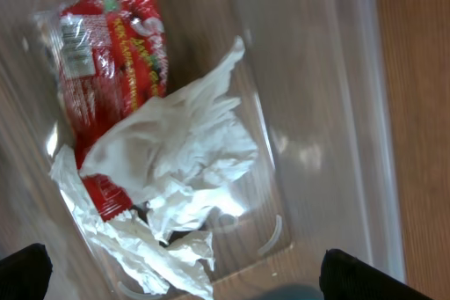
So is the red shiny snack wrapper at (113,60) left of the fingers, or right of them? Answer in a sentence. To line up with the red shiny snack wrapper at (113,60), the gripper must shift left.
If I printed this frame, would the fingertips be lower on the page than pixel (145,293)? No.
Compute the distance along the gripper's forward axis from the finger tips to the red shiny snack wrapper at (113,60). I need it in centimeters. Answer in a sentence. Along the gripper's pointing direction, the red shiny snack wrapper at (113,60) lies ahead of the fingertips by 10.4 cm.
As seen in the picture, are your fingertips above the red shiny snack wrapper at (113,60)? No.
